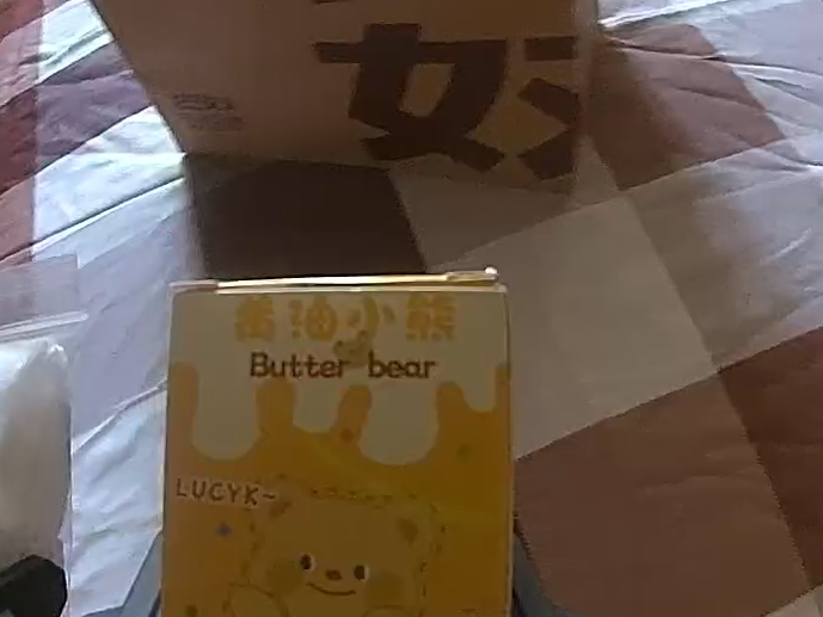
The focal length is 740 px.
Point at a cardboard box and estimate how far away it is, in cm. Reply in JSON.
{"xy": [411, 16], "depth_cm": 26.2}
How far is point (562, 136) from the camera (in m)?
0.31
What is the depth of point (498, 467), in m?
0.09
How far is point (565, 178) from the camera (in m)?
0.34
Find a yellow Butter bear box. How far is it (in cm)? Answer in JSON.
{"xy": [338, 468], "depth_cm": 9.2}
